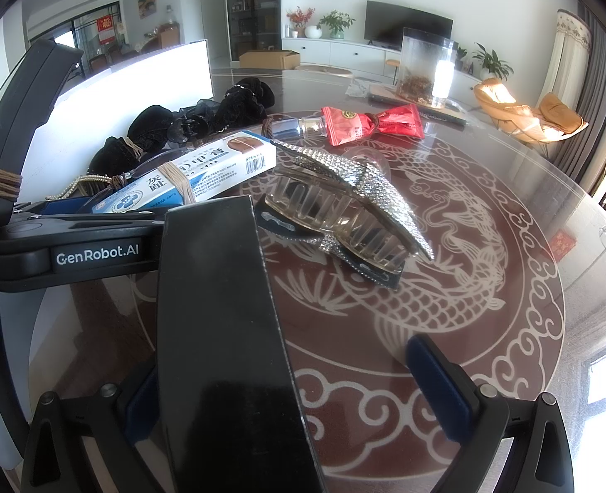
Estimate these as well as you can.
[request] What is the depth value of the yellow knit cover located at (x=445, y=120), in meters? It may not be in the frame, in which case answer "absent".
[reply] absent
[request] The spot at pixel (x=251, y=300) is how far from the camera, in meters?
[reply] The spot at pixel (x=251, y=300) sits about 0.081 metres away.
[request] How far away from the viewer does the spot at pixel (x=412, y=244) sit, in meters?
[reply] The spot at pixel (x=412, y=244) sits about 0.116 metres away.
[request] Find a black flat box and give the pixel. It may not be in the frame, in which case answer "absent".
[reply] (x=225, y=350)
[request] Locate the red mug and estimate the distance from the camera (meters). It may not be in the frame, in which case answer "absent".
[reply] absent
